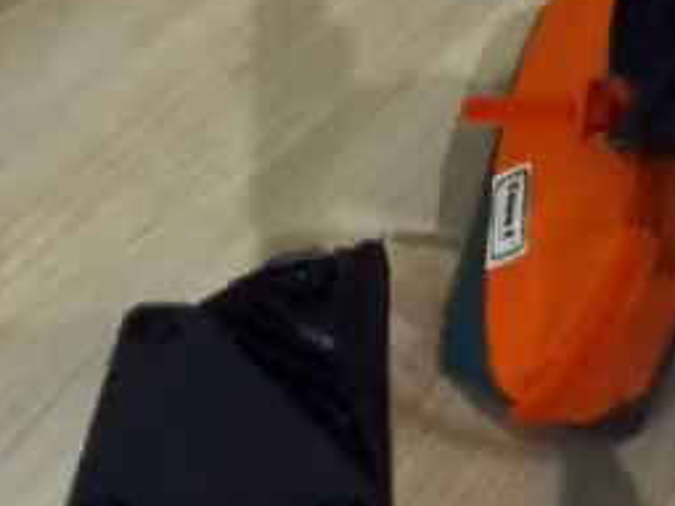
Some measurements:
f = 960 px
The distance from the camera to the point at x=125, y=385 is 0.124 m.
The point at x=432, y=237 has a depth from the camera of 0.380 m.
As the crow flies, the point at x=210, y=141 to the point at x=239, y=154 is 0.013 m.
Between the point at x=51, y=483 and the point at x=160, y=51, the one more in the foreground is the point at x=51, y=483.
